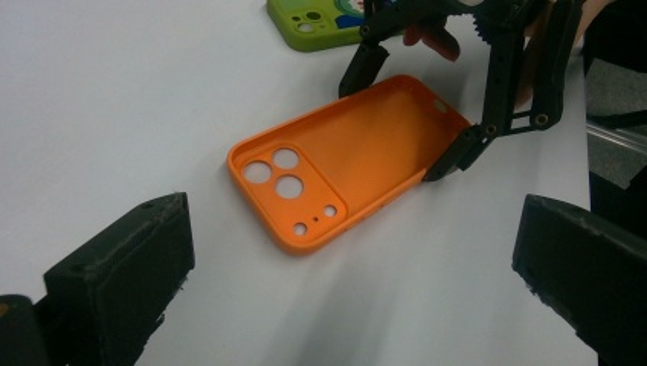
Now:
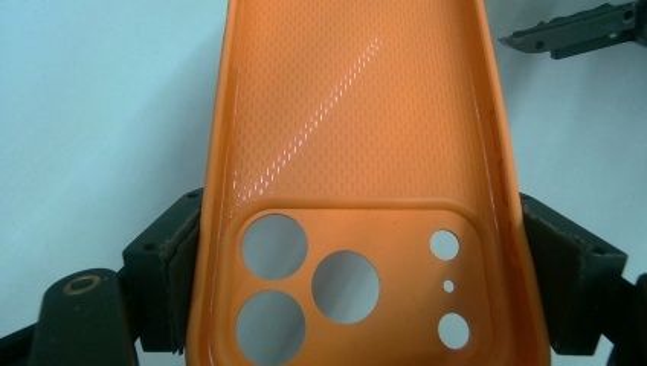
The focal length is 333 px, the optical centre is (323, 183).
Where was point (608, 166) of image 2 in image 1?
[521, 155]
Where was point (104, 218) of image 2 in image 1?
[85, 215]
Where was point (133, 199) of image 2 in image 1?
[115, 198]
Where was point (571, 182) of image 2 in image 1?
[495, 167]
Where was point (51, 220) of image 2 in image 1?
[32, 219]
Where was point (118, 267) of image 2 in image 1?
hidden
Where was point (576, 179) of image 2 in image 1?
[498, 165]
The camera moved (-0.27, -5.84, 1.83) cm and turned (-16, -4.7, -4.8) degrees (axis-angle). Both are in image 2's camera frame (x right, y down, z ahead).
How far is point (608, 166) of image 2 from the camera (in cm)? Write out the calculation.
In image 1: (521, 155)
Lens distortion: small
Corrected for the turn = (521, 155) rotated by (16, 4.7, 4.8) degrees = (580, 73)
Shift in y = 73 − 166 = -93 px
Pixels from centre = 73 − 183 = -110 px
Depth = (focal length × move down − pixels from centre × move ahead) ÷ shift = (333 × (-5.84) − (-110) × 1.83) ÷ (-93) = (-1944.72 − (-201.3)) ÷ (-93) = -1743.42 ÷ (-93) = 18.7 cm
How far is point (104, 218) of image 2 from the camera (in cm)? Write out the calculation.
In image 1: (85, 215)
Lens distortion: small
Corrected for the turn = (85, 215) rotated by (16, 4.7, 4.8) degrees = (122, 104)
Shift in y = 104 − 218 = -114 px
Pixels from centre = 104 − 183 = -79 px
Depth = (focal length × move down − pixels from centre × move ahead) ÷ shift = (333 × (-5.84) − (-79) × 1.83) ÷ (-114) = (-1944.72 − (-144.57)) ÷ (-114) = -1800.15 ÷ (-114) = 15.8 cm
